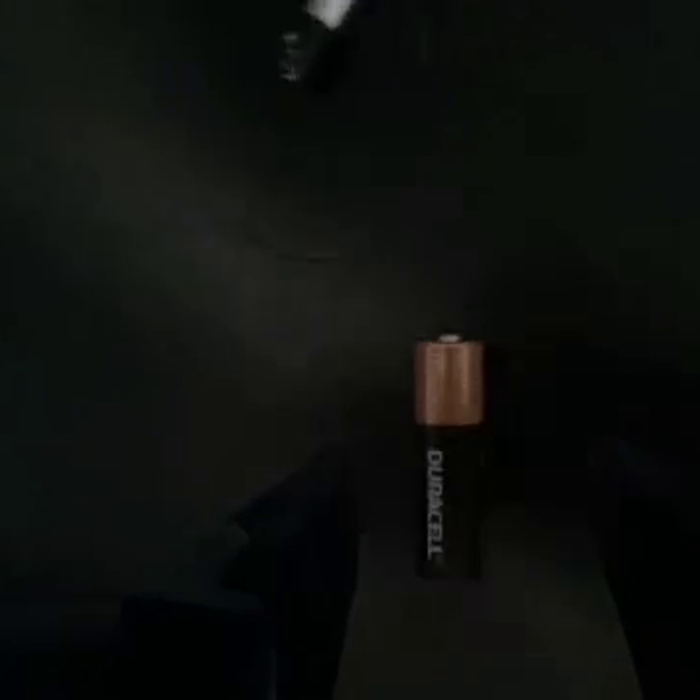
**Question:** Work out how far the copper-topped battery is from the camera's viewpoint. Round it.
**Answer:** Approx. 13 centimeters.

**Question:** Wider than 3 centimeters? I mean the copper-topped battery. Reply YES or NO.
**Answer:** NO.

